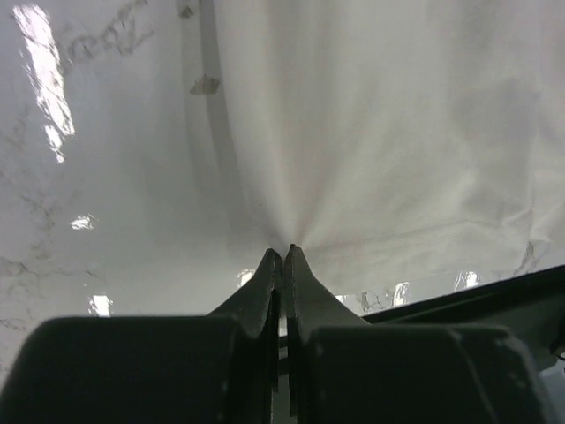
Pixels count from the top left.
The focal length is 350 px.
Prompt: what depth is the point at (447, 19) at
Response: 145 millimeters from the camera.

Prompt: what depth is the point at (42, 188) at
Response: 122 millimeters from the camera.

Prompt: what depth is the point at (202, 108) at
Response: 130 millimeters from the camera.

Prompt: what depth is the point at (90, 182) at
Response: 127 millimeters from the camera.

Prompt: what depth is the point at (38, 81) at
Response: 108 millimeters from the camera.

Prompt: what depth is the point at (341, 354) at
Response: 32 millimeters from the camera.

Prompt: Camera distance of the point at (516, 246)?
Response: 237 millimeters, roughly.

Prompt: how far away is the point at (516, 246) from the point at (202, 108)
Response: The distance is about 227 millimeters.

